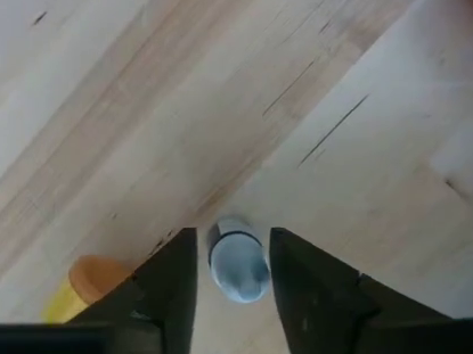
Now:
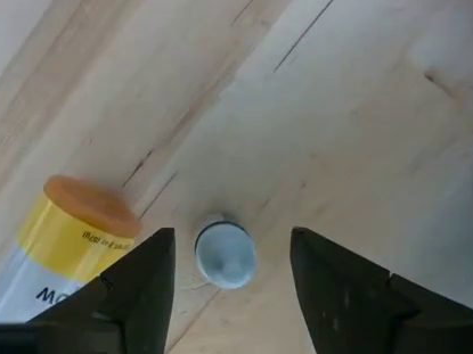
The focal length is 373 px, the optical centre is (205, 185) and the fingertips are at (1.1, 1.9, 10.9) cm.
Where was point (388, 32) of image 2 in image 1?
[413, 136]
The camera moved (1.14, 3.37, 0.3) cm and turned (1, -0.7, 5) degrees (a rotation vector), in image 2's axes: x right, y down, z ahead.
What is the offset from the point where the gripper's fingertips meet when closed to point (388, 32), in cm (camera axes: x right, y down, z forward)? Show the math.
Same point in image 1: (413, 136)
Lens distortion: small
Corrected for the turn = (413, 136) rotated by (-1, 0.7, -5) degrees = (414, 124)
Parallax in y = 124 - 32 = 92 px
Pixels from centre = 124 - 185 = -61 px
Depth = (focal length × move down - pixels from centre × move ahead) / parallax = (373 × 3.37 - (-61) × 0.3) / 92 = (1257.01 - (-18.3)) / 92 = 1275.31 / 92 = 13.9 cm
Right of the camera = (x - centre x) × depth / focal length = (388 - 205) × 13.9 / 373 = 6.8 cm
Down from the camera = (y - centre y) × depth / focal length = (32 - 185) × 13.9 / 373 = -5.7 cm
Offset = (right, down, depth) - fingertips = (6.8, -5.7, 13.9) - (1.1, 1.9, 10.9) = (5.7, -7.6, 3.0) cm
Between the fingers? no
